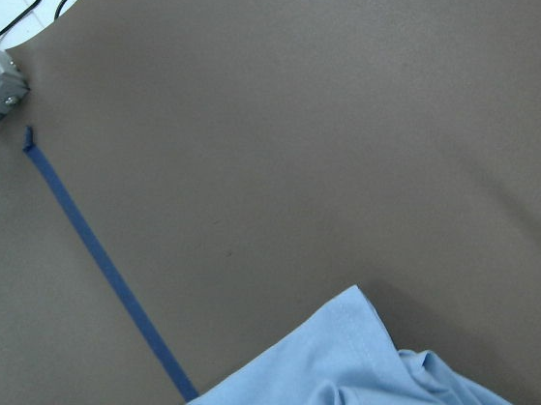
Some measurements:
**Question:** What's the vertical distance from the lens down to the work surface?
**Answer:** 25.0 cm

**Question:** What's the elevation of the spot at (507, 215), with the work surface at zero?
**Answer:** 0.0 cm

